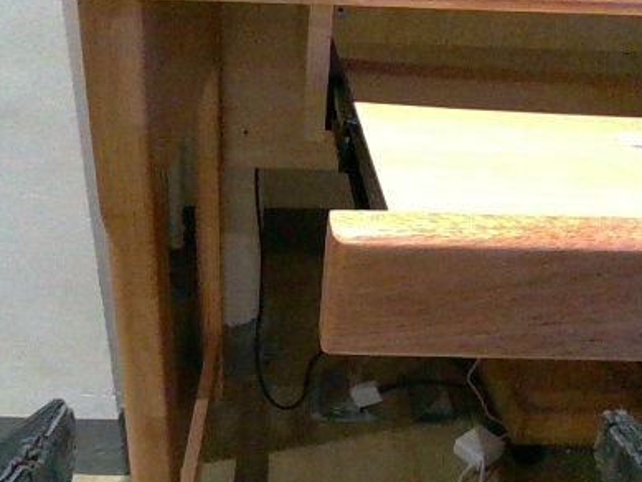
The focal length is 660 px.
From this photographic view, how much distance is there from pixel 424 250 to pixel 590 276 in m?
0.059

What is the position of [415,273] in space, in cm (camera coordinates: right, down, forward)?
(3.1, 1.1, 22.4)

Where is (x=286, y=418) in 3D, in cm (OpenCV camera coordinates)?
(-5.9, 30.1, 109.6)

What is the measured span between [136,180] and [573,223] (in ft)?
0.957

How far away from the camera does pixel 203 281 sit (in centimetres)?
102.4

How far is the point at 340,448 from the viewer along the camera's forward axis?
104.1 centimetres

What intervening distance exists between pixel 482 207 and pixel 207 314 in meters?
0.817

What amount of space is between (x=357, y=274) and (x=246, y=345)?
95.8 centimetres

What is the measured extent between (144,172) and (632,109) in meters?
0.318

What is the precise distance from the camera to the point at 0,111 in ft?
2.279

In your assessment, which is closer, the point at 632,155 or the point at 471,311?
the point at 471,311

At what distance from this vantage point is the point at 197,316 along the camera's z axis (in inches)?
42.38

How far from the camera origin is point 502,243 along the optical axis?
224 mm

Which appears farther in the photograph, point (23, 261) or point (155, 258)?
point (23, 261)

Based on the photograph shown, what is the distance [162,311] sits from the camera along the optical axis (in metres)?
0.502

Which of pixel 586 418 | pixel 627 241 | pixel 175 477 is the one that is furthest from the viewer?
pixel 586 418

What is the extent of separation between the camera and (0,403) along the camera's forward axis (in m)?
0.888

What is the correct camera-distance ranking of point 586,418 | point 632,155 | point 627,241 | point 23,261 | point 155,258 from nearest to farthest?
point 627,241 < point 632,155 < point 155,258 < point 23,261 < point 586,418

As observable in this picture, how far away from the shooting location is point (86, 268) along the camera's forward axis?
0.791 m

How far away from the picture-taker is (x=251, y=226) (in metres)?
1.054

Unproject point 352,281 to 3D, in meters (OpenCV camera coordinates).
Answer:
(0.010, 0.014, 0.223)

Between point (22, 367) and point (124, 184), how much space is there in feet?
1.795

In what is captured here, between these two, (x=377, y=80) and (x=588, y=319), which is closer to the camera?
(x=588, y=319)
